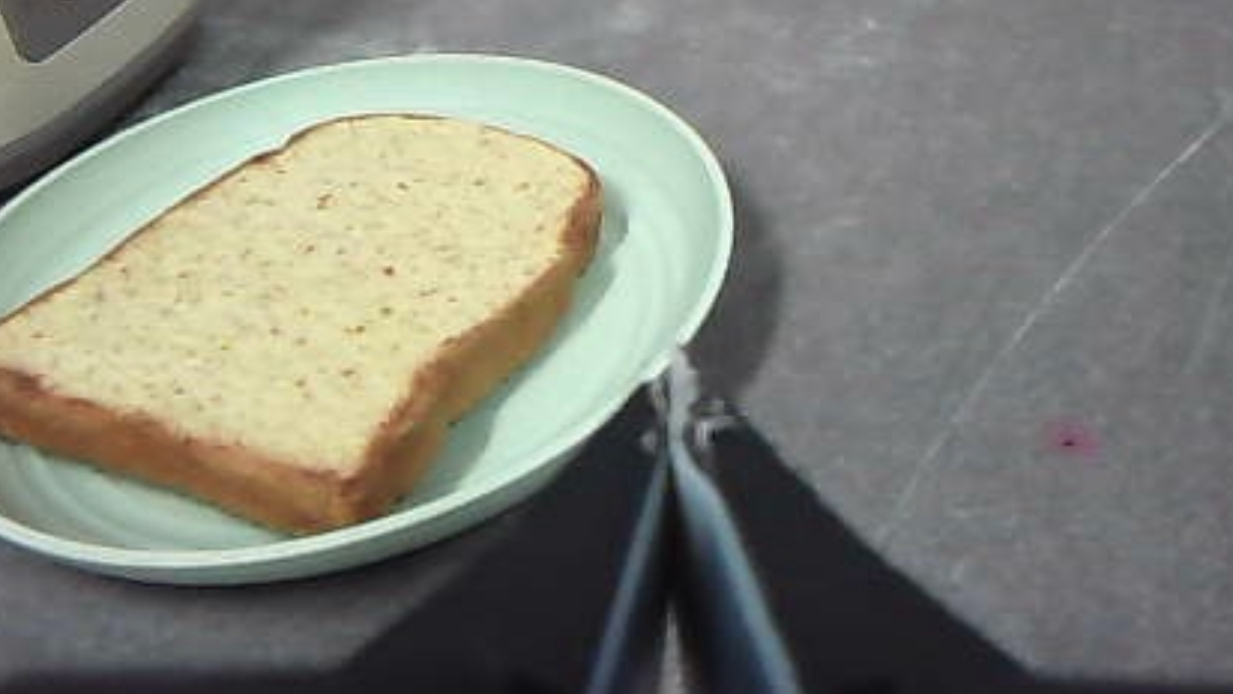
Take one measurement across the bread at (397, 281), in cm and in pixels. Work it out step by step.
Actual span ≈ 13.4 cm
Opposite edges: (109, 468), (582, 163)
Span in the image = √((582 − 109)² + (468 − 163)²) = 563 px
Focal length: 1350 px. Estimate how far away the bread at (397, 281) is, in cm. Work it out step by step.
Depth = focal length × actual span ÷ span in the image = 1350 × 13.4 ÷ 563 = 32.1 cm
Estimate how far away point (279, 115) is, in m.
0.400
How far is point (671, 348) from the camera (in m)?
0.303
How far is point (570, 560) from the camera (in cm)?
9.2
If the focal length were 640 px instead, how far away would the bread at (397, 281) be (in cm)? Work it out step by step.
Depth = focal length × actual span ÷ span in the image = 640 × 13.4 ÷ 563 = 15.2 cm
